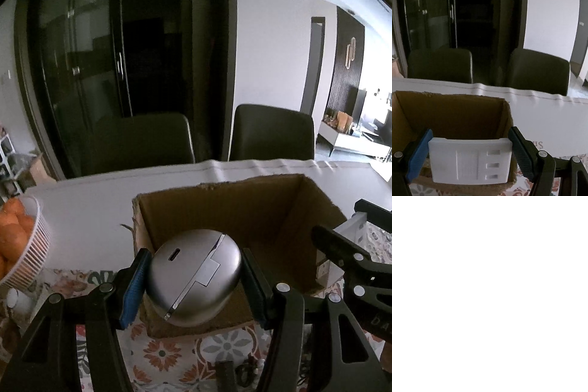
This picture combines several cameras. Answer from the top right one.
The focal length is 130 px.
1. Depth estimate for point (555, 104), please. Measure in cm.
45.8 cm
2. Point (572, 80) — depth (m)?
2.314 m
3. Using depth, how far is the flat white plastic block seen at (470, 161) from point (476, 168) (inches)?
0.3 in
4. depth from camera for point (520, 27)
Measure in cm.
104.6 cm
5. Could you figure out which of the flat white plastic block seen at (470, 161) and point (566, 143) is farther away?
point (566, 143)
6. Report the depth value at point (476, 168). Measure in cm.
9.7 cm
